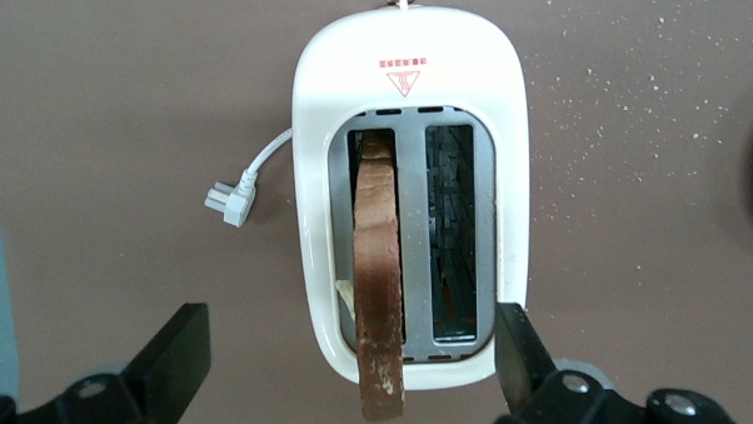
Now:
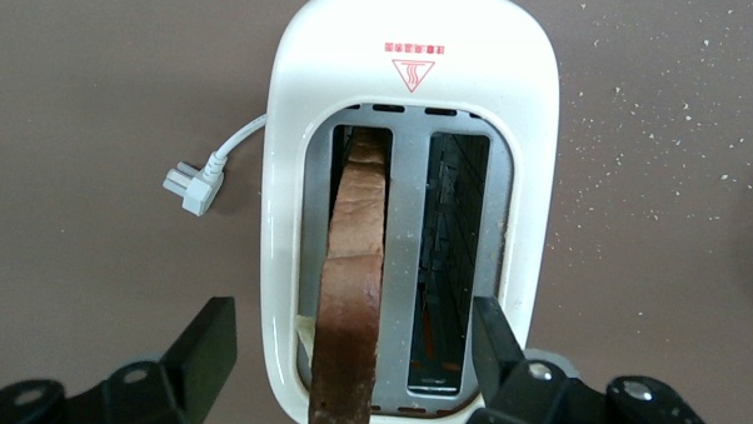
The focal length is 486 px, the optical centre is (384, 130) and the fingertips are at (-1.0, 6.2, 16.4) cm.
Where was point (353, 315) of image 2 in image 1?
[379, 265]
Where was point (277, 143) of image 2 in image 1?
[303, 151]
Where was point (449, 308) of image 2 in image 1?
[463, 276]
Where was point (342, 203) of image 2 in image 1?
[361, 190]
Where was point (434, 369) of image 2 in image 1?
[455, 324]
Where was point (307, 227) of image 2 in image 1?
[335, 214]
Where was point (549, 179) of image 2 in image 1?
[526, 152]
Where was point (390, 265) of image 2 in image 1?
[406, 238]
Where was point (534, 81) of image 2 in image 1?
[501, 76]
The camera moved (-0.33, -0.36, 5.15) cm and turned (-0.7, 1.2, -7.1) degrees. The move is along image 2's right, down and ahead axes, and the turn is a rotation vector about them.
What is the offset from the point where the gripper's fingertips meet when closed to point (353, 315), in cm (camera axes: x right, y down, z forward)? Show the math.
Same point in image 1: (379, 265)
Lens distortion: small
Without the rotation = (379, 265) rotated by (0.7, -1.2, 7.1) degrees = (353, 256)
Disparity in y = 256 - 315 = -59 px
Pixels from centre = 256 - 130 = 126 px
Depth = (focal length * move down - pixels from centre * move ahead) / disparity = (486 * (-0.36) - 126 * 5.15) / (-59) = (-174.96 - 648.9) / (-59) = -823.86 / (-59) = 14.0 cm
Right of the camera = (x - centre x) * depth / focal length = (353 - 384) * 14.0 / 486 = -0.9 cm
Down from the camera = (y - centre y) * depth / focal length = (315 - 130) * 14.0 / 486 = 5.3 cm
Offset = (right, down, depth) - fingertips = (-0.9, 5.3, 14.0) - (-1.0, 6.2, 16.4) = (0.1, -0.9, -2.4) cm
Would closing now pinch that exact spot? maybe
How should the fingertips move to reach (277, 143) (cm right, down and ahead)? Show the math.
Same point in image 1: (303, 151)
Lens distortion: small, but there's too little parallax to triangulate reliably
Depth ~ 20.5 cm
Right of the camera = (x - centre x) * depth / focal length = (277 - 384) * 20.5 / 486 = -4.5 cm
Down from the camera = (y - centre y) * depth / focal length = (143 - 130) * 20.5 / 486 = 0.5 cm
Offset = (right, down, depth) - fingertips = (-4.5, 0.5, 20.5) - (-1.0, 6.2, 16.4) = (-3.5, -5.7, 4.1) cm
Would closing now pinch that exact spot? no
